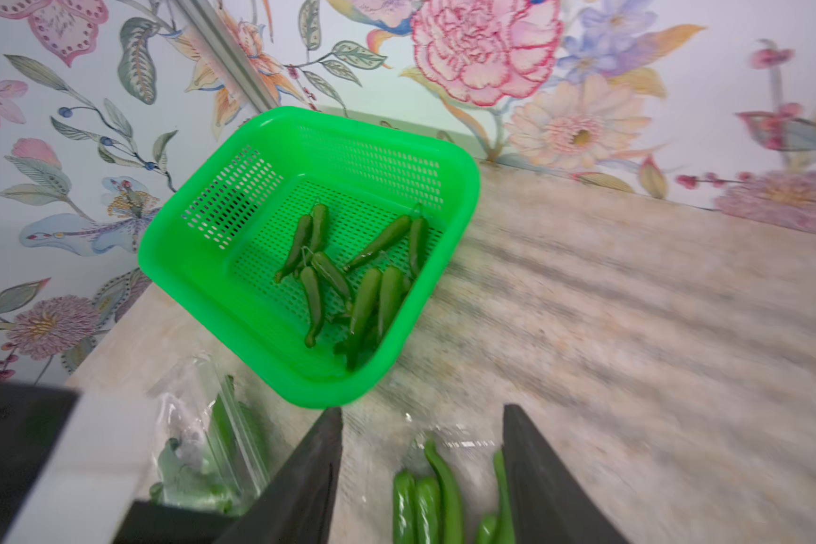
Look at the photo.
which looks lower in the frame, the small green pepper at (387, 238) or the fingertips The fingertips.
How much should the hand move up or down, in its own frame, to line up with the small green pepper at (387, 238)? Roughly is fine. Down by 8 cm.
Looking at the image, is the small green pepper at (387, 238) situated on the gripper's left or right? Left.
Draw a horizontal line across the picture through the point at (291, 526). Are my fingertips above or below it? Above.
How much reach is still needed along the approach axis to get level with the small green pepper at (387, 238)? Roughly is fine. 29 cm.
